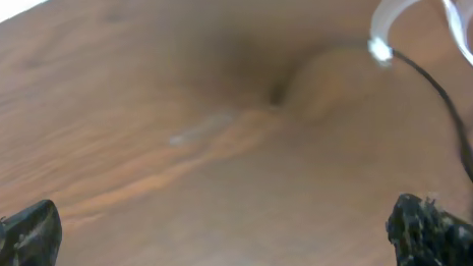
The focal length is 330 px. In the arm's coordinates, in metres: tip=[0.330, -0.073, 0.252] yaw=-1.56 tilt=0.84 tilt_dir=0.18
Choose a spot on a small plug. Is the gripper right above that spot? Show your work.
Small plug: at (379, 52)
Going straight down, the gripper lands at: (264, 245)
Offset right in the picture ≈ 0.146 m
Offset up in the picture ≈ 0.212 m
Picture right, in the arm's axes = (cos(yaw), sin(yaw)) = (cos(-1.56), sin(-1.56)) = (0.011, -1.000)
Picture up, in the arm's axes = (-sin(yaw), cos(yaw)) = (1.000, 0.011)
Move = offset right × picture right + offset up × picture up = 0.146 × (0.011, -1.000) + 0.212 × (1.000, 0.011) = (0.214, -0.144) m
Target = tip + move = (0.330, -0.073) + (0.214, -0.144) = (0.544, -0.217) m
Length of the move = √(0.214² + (-0.144)²) = 0.258 m
Lined up (within 0.02 m)? 0.258 ≥ 0.02, so no
